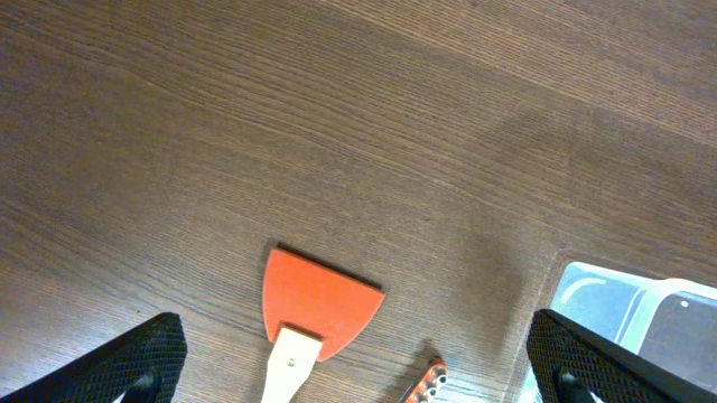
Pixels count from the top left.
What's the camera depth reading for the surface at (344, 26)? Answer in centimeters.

It's 28.7 centimetres away.

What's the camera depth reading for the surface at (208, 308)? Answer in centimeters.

About 29.9 centimetres.

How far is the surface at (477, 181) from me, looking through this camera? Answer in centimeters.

It's roughly 29.4 centimetres from the lens.

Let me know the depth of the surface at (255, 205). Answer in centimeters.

Depth: 29.5 centimetres.

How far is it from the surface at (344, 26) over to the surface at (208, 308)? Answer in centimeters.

Roughly 25.4 centimetres in a straight line.

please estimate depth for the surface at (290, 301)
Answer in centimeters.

The surface at (290, 301) sits about 29.1 centimetres away.

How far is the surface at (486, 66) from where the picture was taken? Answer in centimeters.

About 28.9 centimetres.

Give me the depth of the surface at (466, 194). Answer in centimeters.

That's 29.5 centimetres.

